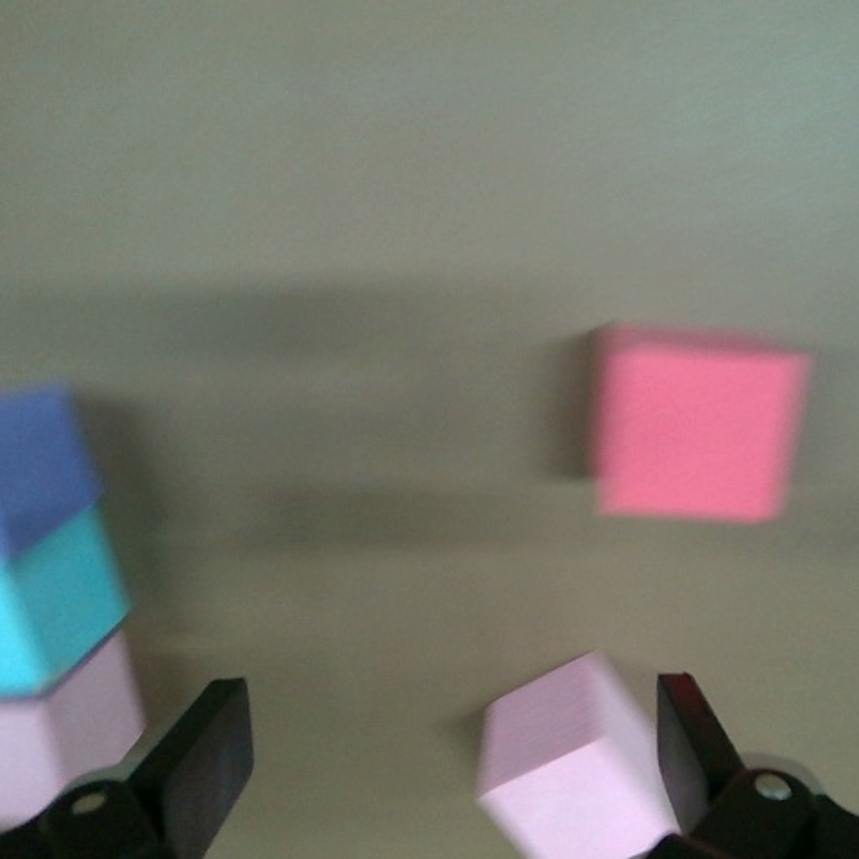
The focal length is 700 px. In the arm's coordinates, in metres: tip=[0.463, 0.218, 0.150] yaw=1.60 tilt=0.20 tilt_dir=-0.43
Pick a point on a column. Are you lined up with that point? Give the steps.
Column: at (25, 600)
Where the gripper would land: (504, 466)
Error right in the picture: about -0.196 m
Error up in the picture: about -0.043 m
Picture right, in the arm's axes = (cos(yaw), sin(yaw)) = (cos(1.60), sin(1.60)) = (-0.029, 1.000)
Picture up, in the arm's axes = (-sin(yaw), cos(yaw)) = (-1.000, -0.029)
Move = error right * picture right + error up * picture up = -0.196 * (-0.029, 1.000) + (-0.043) * (-1.000, -0.029) = (0.049, -0.195) m
Target = tip + move = (0.463, 0.218) + (0.049, -0.195) = (0.512, 0.023) m
Length of the move = sqrt(0.049^2 + (-0.195)^2) = 0.201 m
Lined up (within 0.02 m)? 0.201 >= 0.02, so no
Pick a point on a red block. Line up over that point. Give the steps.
Red block: at (698, 426)
Where the gripper would land: (504, 466)
Error right in the picture: about 0.070 m
Error up in the picture: about 0.037 m
Picture right, in the arm's axes = (cos(yaw), sin(yaw)) = (cos(1.60), sin(1.60)) = (-0.029, 1.000)
Picture up, in the arm's axes = (-sin(yaw), cos(yaw)) = (-1.000, -0.029)
Move = error right * picture right + error up * picture up = 0.070 * (-0.029, 1.000) + 0.037 * (-1.000, -0.029) = (-0.039, 0.069) m
Target = tip + move = (0.463, 0.218) + (-0.039, 0.069) = (0.424, 0.287) m
Length of the move = sqrt((-0.039)^2 + 0.069^2) = 0.079 m
Already lined up (within 0.02 m)? 0.079 >= 0.02, so no
